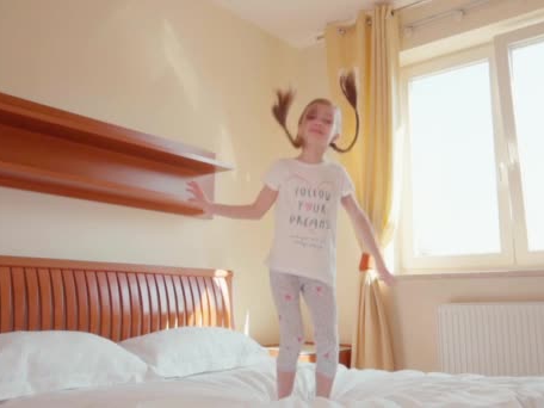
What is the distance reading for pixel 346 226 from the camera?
366cm

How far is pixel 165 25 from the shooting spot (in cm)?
326

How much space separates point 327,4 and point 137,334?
247 centimetres

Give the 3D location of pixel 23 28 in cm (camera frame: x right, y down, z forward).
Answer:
(-118, -83, 252)

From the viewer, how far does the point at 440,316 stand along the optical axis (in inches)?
120

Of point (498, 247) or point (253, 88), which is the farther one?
point (253, 88)

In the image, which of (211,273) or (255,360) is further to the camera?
(211,273)

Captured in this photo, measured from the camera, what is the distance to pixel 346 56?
3.74 m

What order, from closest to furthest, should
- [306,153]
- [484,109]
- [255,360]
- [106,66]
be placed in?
[306,153] → [255,360] → [106,66] → [484,109]

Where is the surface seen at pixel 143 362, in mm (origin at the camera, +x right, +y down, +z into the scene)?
(-493, 607, 2044)

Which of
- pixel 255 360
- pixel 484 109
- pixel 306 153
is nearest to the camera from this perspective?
pixel 306 153

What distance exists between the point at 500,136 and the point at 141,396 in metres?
2.73

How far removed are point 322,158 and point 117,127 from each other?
1369mm

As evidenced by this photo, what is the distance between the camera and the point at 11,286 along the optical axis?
2183 mm

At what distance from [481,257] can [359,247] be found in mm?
759

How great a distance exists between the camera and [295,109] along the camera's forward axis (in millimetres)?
4060

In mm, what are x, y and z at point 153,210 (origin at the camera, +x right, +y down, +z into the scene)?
(-660, 36, 2960)

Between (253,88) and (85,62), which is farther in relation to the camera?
(253,88)

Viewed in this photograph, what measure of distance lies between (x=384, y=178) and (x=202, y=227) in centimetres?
120

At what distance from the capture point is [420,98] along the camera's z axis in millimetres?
3728

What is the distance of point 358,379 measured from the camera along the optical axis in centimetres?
194

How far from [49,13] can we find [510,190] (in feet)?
8.94

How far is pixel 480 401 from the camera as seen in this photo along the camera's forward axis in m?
1.39
